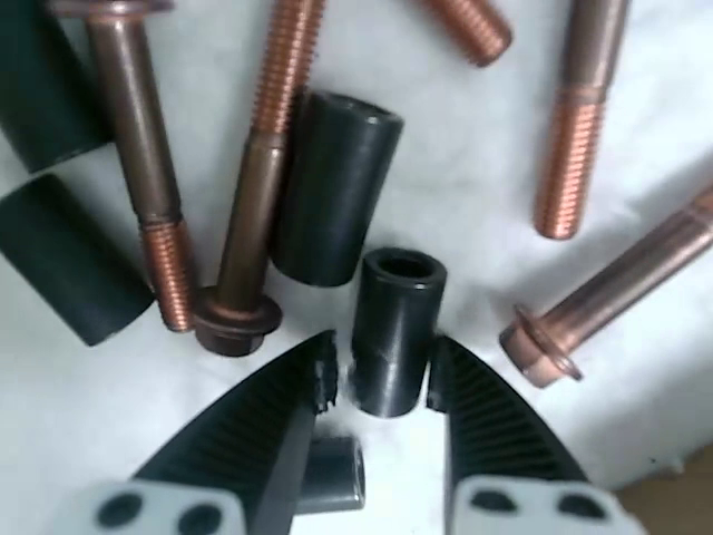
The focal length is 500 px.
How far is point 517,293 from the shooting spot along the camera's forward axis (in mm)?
111

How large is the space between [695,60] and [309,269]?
8.0cm

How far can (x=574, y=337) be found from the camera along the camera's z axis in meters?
0.102

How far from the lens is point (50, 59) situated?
83 millimetres

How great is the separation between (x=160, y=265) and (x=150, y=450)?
62 millimetres

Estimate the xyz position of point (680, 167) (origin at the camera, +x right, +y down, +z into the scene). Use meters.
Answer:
(0.061, -0.020, 0.099)

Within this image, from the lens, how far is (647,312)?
11.2cm

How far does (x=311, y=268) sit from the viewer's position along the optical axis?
9.5 centimetres

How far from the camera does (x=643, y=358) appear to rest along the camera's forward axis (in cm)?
11.8

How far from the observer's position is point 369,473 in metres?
0.136

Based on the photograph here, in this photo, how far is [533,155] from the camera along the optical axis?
99 millimetres

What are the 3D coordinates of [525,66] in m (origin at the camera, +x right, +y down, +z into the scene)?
(0.029, -0.037, 0.092)

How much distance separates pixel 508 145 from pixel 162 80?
67mm

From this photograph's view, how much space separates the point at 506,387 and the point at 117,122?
0.293 feet

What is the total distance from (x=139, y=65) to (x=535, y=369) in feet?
0.308

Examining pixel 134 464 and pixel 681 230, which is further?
pixel 134 464

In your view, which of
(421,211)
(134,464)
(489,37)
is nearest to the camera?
(489,37)

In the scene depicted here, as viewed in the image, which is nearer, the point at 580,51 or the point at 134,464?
the point at 580,51

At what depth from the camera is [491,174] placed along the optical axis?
10.0cm

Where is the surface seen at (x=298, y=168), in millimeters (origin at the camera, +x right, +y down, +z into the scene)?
(-12, -18, 90)

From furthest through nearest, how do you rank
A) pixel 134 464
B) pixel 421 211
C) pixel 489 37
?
1. pixel 134 464
2. pixel 421 211
3. pixel 489 37

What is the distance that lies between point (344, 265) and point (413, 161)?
25 mm

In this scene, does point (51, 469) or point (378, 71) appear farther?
point (51, 469)
